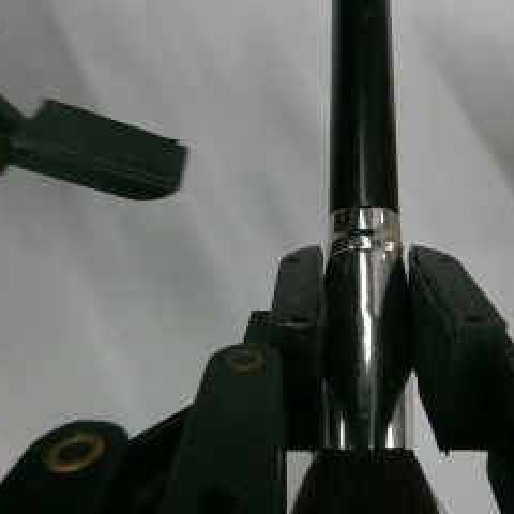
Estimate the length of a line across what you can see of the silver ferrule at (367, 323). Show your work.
Actual size: about 4.1 cm
Opposite edges: (367, 208), (367, 448)
Apparent size = 448 - 208 = 240 px
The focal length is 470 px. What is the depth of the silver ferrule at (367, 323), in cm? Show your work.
Depth = focal length * actual size / apparent size = 470 * 4.1 / 240 = 8.0 cm
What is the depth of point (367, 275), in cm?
8.1
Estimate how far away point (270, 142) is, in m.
0.21
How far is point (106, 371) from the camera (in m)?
0.20
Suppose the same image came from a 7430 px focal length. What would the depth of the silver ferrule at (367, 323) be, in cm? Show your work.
Depth = focal length * actual size / apparent size = 7430 * 4.1 / 240 = 126.9 cm
